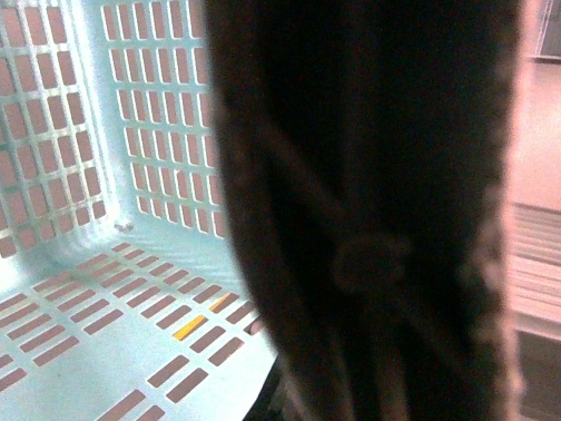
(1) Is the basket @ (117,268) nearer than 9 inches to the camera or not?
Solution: no
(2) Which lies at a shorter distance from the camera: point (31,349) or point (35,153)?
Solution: point (31,349)
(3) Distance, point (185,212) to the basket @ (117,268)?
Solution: 2.4 inches
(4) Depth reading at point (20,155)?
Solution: 11.3 inches
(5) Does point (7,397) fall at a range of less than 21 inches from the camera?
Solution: yes
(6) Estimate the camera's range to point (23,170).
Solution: 11.4 inches
